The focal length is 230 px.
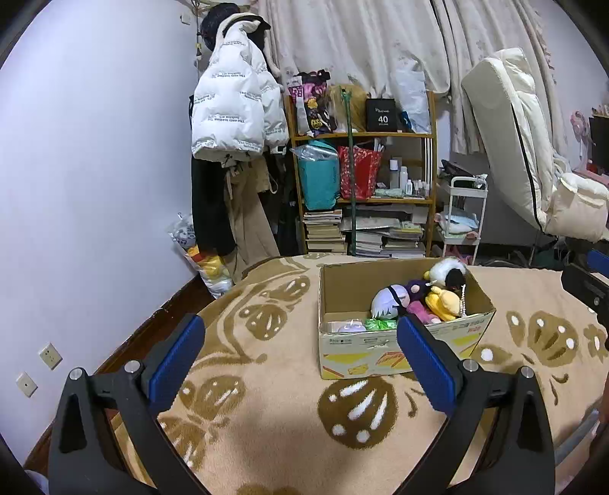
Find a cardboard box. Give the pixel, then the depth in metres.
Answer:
(354,362), 0.270 metres

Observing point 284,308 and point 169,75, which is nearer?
point 284,308

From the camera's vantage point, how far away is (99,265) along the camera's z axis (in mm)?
710

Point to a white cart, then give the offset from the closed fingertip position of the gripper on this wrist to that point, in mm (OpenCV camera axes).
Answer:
(463,213), offset (809, -211, 834)

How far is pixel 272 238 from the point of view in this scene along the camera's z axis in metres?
1.19

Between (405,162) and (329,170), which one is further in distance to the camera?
(405,162)

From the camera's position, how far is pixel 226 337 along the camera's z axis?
0.41 metres

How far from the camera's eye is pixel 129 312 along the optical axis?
0.86 meters

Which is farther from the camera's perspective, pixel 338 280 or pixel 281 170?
pixel 281 170

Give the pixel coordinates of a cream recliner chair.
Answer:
[533, 171]

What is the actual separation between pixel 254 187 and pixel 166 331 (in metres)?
0.89

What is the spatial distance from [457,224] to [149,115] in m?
1.55

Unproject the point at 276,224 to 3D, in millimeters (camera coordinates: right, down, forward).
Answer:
(-133, -133, 1266)

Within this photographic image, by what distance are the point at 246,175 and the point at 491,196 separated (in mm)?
1458

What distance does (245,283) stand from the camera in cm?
59.8

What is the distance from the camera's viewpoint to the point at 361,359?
0.27 metres

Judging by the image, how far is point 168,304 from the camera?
1.08 meters

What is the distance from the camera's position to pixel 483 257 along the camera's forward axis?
120.9cm

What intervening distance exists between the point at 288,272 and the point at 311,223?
2.001ft

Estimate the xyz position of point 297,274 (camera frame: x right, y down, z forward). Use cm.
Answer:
(-0.9, 6.4, 58.1)

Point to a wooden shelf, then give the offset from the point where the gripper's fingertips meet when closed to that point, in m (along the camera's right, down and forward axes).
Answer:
(362,135), offset (0.277, -0.551, 0.828)

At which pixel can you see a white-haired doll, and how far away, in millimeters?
[386,303], 333 millimeters
